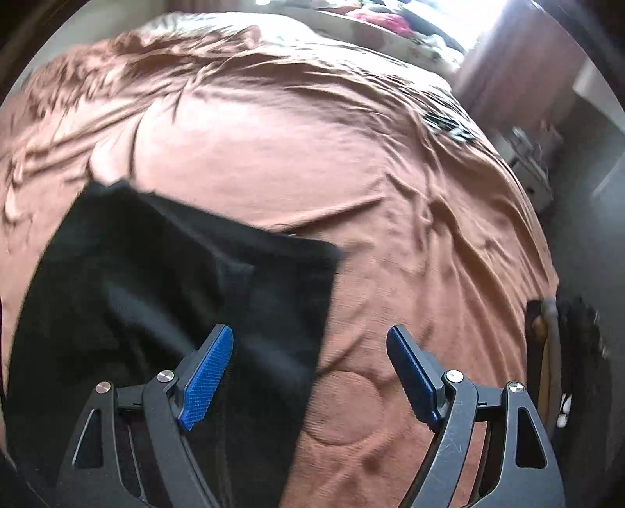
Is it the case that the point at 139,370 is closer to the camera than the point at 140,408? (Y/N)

N

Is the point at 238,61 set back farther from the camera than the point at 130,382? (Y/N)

Y

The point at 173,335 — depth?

Around 0.141 m

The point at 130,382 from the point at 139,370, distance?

Around 0.013 m

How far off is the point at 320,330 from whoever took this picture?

Around 0.164 m

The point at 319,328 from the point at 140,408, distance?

Around 0.127 m

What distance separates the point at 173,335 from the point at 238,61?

Around 0.478 m

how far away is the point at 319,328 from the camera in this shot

Around 0.165 m

